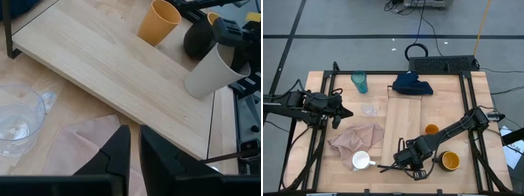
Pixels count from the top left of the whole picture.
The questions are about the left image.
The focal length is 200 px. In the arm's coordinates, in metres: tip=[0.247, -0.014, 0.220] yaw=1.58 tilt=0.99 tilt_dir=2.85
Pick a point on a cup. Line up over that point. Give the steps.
Cup: at (214, 70)
Spot straight below the gripper: (57, 193)
Error right in the picture ≈ 0.221 m
Error up in the picture ≈ 0.196 m
Picture right, in the arm's axes = (cos(yaw), sin(yaw)) = (cos(1.58), sin(1.58)) = (-0.009, 1.000)
Picture up, in the arm's axes = (-sin(yaw), cos(yaw)) = (-1.000, -0.009)
Move = error right × picture right + error up × picture up = 0.221 × (-0.009, 1.000) + 0.196 × (-1.000, -0.009) = (-0.198, 0.219) m
Target = tip + move = (0.247, -0.014) + (-0.198, 0.219) = (0.049, 0.205) m
Distance to move = √((-0.198)² + 0.219²) = 0.295 m
Lined up before moving (within 0.02 m)? 0.295 ≥ 0.02, so no
